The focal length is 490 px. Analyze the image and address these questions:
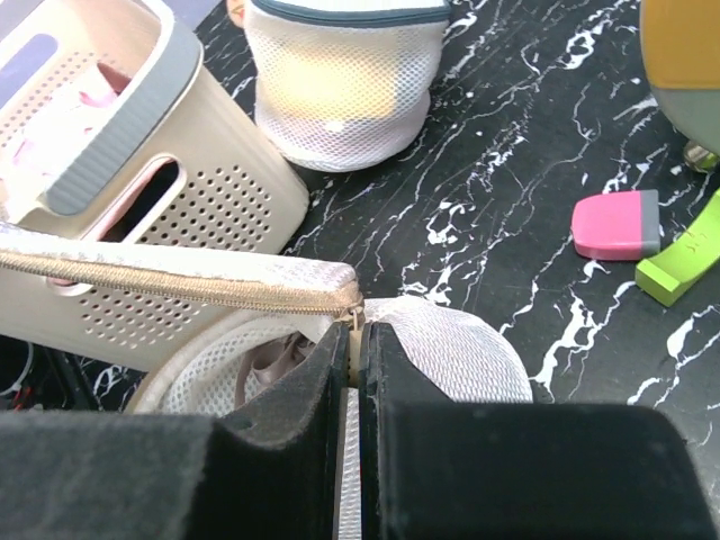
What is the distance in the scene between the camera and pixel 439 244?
1.260 feet

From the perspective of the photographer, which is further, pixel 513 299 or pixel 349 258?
pixel 349 258

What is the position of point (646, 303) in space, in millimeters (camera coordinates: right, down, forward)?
(180, 21, 296)

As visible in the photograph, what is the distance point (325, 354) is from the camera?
11.0cm

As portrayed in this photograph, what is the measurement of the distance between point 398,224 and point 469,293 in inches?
3.64

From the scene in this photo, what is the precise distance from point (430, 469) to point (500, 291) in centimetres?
32.5

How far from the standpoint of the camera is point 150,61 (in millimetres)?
298

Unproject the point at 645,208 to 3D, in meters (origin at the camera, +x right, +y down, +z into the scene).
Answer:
(0.182, -0.039, 0.300)

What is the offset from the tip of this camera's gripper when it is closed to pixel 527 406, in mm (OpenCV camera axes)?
(12, -9, -116)

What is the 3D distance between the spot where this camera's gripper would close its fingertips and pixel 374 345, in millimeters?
32

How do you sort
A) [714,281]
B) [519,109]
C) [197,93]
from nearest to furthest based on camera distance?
[714,281]
[197,93]
[519,109]

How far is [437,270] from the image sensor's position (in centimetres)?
37.5

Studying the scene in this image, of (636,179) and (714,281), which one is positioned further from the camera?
(636,179)

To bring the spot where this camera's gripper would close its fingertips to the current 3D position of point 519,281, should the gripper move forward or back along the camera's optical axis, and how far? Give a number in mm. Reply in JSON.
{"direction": "forward", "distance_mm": 192}

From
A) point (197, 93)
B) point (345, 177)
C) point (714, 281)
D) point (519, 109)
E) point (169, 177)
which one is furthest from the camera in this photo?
point (345, 177)

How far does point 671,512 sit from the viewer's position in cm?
2.9

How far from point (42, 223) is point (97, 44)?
1.183ft

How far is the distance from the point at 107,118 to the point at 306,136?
16.2cm

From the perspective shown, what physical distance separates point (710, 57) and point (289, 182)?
1.010ft

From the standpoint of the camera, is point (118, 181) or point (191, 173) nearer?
point (118, 181)

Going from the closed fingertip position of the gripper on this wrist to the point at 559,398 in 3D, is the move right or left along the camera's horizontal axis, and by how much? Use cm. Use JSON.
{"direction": "right", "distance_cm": 12.5}

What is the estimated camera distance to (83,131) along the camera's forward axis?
0.430 m

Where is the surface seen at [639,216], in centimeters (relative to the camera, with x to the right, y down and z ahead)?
(17.8, -3.4, 30.0)

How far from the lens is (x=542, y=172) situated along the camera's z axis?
370 millimetres

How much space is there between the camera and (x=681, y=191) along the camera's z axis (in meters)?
0.315

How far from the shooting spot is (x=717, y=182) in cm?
30.7

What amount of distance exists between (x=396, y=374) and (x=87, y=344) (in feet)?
1.176
